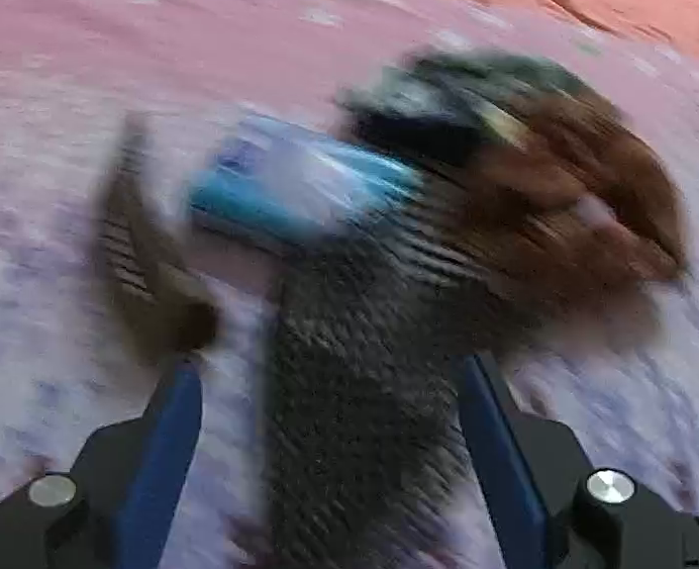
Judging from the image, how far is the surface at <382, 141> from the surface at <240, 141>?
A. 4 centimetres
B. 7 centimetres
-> B. 7 centimetres
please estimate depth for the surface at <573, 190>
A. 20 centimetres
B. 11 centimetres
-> A. 20 centimetres
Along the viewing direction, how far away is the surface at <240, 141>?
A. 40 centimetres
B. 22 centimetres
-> B. 22 centimetres
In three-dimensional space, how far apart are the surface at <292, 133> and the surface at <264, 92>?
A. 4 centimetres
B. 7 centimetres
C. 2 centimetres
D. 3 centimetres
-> B. 7 centimetres
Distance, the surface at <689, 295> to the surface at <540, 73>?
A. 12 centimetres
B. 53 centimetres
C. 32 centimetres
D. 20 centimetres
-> A. 12 centimetres
